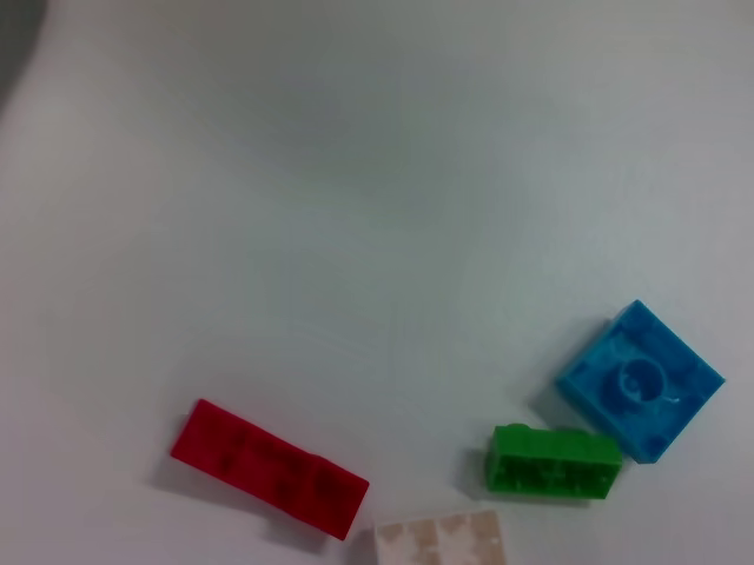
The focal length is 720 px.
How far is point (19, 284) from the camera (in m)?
0.197
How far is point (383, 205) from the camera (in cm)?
21.3
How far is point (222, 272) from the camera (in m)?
0.203
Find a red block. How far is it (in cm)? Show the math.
Pixel: (269, 470)
Endpoints: (183, 425), (356, 511)
Apparent size = √((356 - 183)² + (511 - 425)²) = 193 px
Physical size ≈ 4.9 cm
Distance = focal length · physical size / apparent size = 720 · 4.9 / 193 = 18.3 cm
